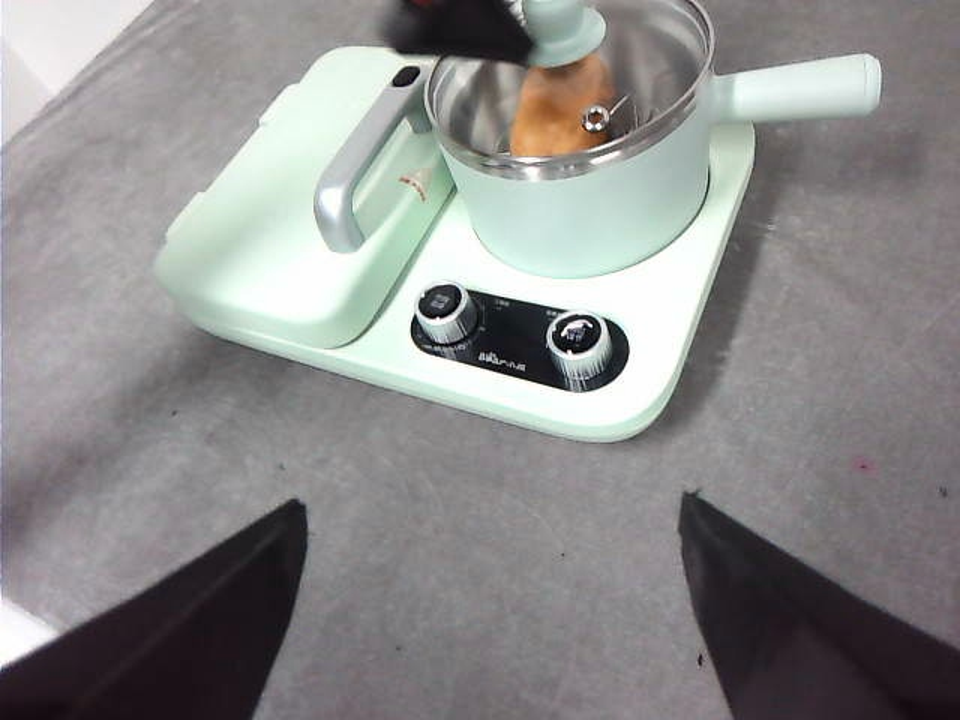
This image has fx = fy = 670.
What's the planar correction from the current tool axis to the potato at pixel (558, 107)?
The gripper should go 0.035 m to the right and 0.066 m up.
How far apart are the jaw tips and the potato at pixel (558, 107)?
About 0.292 m from the potato at pixel (558, 107).
